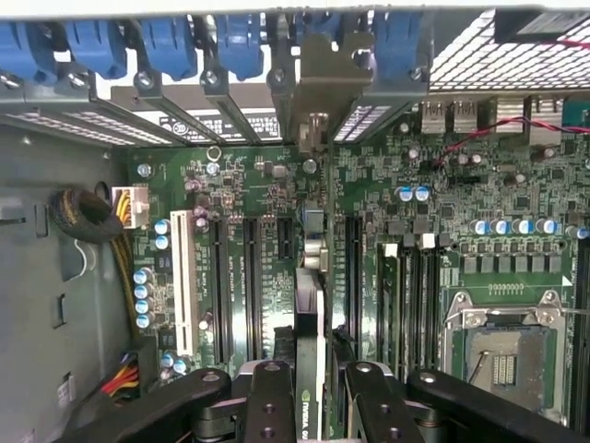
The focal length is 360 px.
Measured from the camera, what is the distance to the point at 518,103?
0.186 metres

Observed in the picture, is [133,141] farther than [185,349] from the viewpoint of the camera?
No

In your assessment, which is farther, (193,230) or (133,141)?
(193,230)

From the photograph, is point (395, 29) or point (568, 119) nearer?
point (395, 29)

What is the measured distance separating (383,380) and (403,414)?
0.018 m

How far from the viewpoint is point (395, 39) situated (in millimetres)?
93

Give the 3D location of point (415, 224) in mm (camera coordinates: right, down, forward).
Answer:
(72, -1, 217)

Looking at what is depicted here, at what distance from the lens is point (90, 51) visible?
3.75 inches

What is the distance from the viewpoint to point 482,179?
0.217 metres

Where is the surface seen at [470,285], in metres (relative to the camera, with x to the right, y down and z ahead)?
(0.109, 0.037, 0.223)

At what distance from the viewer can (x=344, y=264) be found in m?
0.221

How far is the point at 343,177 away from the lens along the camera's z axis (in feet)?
0.716

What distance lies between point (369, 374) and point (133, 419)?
0.061 meters

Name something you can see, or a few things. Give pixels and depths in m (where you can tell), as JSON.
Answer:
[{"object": "motherboard", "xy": [516, 198], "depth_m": 0.218}, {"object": "blue slot clips", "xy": [240, 41], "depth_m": 0.093}, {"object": "empty cpu socket", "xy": [502, 355], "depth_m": 0.225}, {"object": "gpu", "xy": [312, 305]}]

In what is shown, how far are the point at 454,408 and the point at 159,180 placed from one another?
0.191 m

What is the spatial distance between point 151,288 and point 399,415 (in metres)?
0.179

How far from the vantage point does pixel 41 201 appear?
155 mm

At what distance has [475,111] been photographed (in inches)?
7.78
